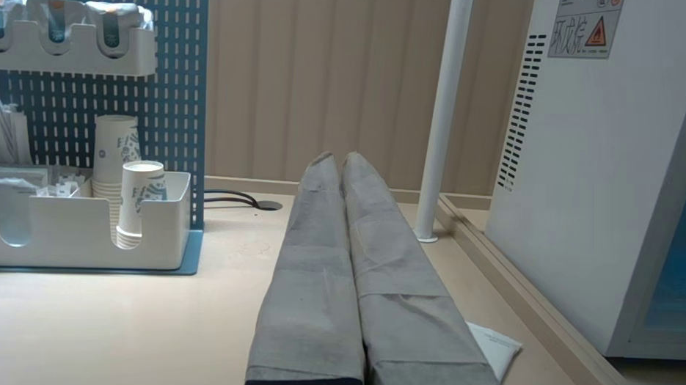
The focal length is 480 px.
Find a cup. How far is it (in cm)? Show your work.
Position in the image: (142, 172)
Edge pixels: (121, 196), (165, 199)
Size in the image = sqrt((165 - 121)^2 + (199 - 196)^2) = 44 px
Actual size ≈ 5.5 cm
Depth = focal length * actual size / size in the image = 480 * 5.5 / 44 = 60.0 cm
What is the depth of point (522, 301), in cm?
62.9
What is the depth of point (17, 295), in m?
0.57
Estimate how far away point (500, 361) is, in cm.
51.4
